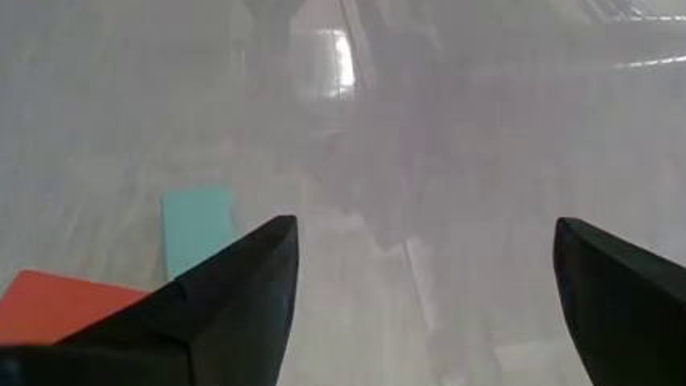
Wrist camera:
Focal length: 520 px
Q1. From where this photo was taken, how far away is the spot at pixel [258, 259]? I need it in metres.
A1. 0.084

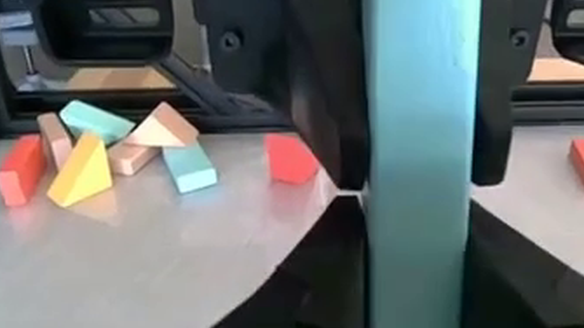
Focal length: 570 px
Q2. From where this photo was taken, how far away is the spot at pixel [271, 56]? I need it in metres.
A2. 0.143

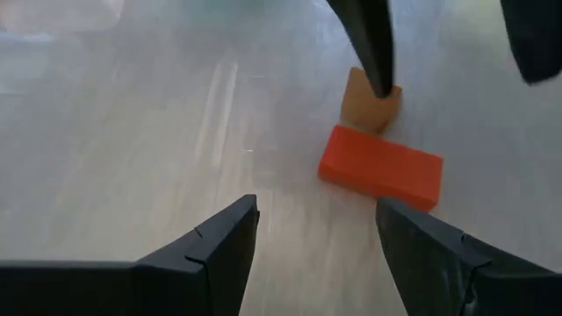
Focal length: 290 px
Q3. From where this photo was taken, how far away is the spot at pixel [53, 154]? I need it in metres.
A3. 0.166

